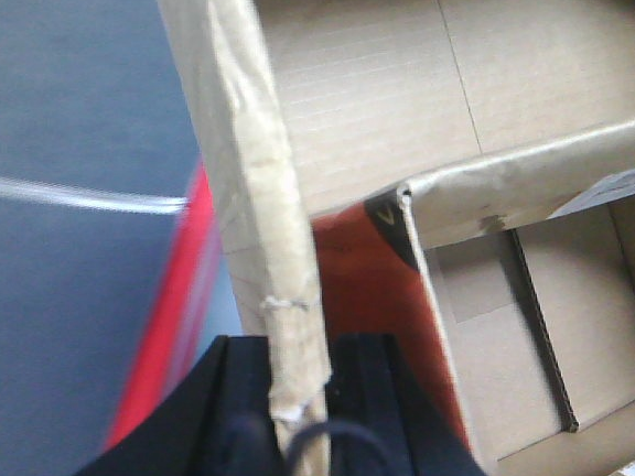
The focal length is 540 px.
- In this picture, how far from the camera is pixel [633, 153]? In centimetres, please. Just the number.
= 16.8
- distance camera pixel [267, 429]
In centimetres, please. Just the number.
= 8.4
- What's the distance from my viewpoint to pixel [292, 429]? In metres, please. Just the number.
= 0.084
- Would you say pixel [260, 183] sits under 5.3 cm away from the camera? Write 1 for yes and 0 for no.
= 0
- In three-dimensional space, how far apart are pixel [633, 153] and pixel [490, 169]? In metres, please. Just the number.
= 0.052
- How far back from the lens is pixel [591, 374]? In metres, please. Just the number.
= 0.334
